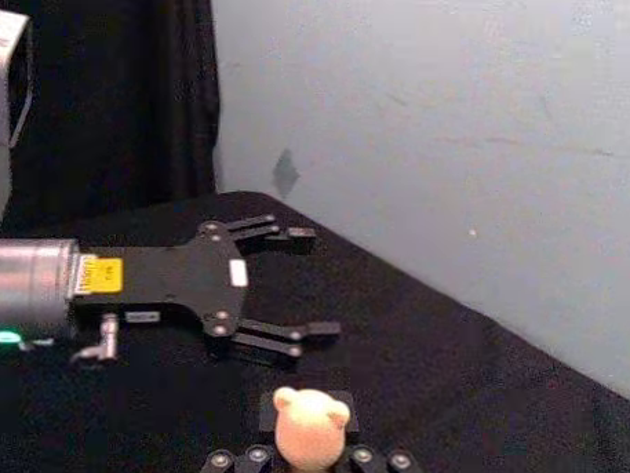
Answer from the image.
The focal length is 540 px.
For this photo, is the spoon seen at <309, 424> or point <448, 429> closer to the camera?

the spoon seen at <309, 424>

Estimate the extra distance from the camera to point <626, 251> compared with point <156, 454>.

6.0 cm

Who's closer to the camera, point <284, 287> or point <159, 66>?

point <284, 287>

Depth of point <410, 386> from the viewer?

43.6 cm

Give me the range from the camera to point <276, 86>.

76.3 cm

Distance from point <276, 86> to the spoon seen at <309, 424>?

68.1 cm

